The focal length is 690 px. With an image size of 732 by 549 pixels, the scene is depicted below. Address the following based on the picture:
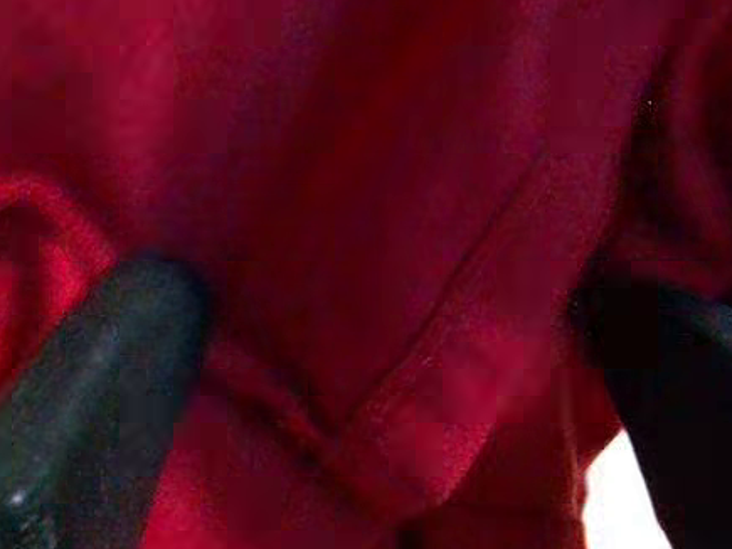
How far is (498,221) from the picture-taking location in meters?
0.079

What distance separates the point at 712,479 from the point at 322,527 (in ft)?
0.161

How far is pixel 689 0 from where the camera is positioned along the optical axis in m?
0.077

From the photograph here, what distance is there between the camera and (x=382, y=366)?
0.085 metres

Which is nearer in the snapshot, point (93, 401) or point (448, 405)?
point (93, 401)

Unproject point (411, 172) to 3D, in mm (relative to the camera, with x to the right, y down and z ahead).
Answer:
(5, -12, 80)

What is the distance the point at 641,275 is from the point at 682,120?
2.1 centimetres

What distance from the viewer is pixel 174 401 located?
84mm

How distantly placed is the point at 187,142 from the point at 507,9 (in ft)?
0.140

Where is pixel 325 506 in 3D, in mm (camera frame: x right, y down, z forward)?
(-6, 31, 95)

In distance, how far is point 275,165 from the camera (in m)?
0.087

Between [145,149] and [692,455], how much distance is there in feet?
0.245

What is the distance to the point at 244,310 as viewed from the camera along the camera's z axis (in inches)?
3.66

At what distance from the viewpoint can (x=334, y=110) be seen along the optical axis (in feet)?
0.271

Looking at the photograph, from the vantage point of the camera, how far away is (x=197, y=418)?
0.096 metres

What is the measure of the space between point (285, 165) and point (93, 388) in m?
0.037

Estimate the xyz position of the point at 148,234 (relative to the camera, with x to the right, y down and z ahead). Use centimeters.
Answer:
(-2.9, -0.5, 9.2)

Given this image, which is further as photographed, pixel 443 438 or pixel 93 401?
pixel 443 438

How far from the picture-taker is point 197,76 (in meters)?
0.085
